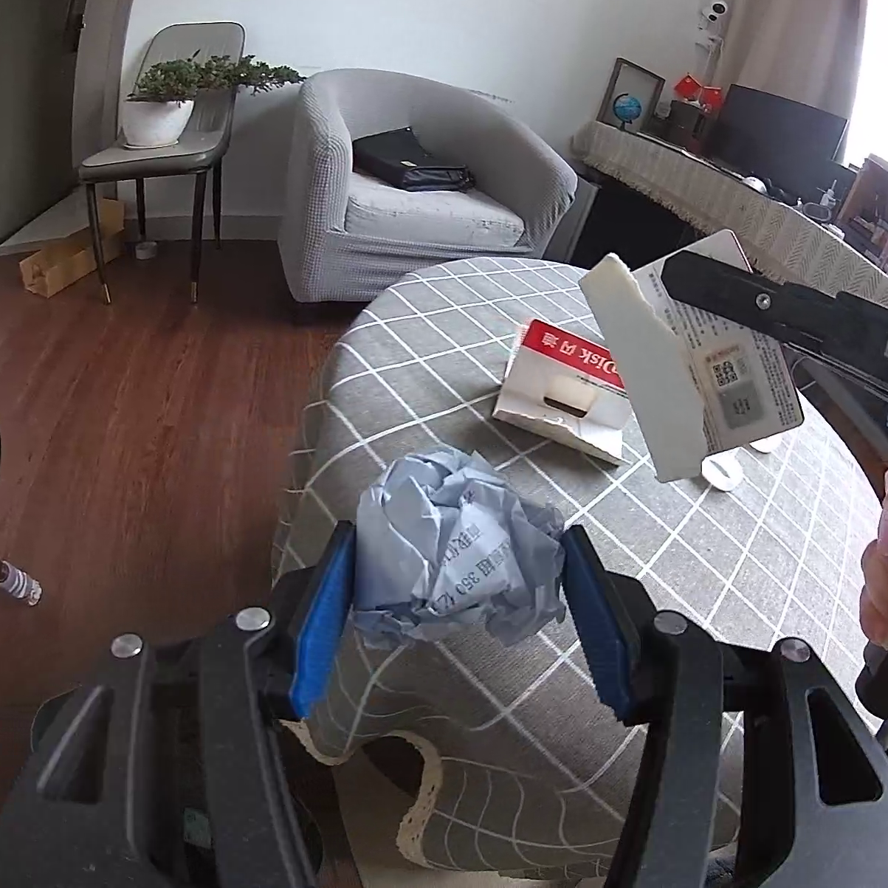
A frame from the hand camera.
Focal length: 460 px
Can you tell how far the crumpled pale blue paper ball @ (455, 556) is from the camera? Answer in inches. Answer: 4 inches
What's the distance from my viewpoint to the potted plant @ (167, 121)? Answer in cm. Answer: 83 centimetres
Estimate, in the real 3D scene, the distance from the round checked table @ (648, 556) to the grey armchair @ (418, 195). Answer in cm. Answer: 107 centimetres
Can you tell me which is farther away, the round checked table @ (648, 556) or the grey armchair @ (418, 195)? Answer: The grey armchair
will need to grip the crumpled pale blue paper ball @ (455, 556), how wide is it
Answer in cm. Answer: 5 centimetres
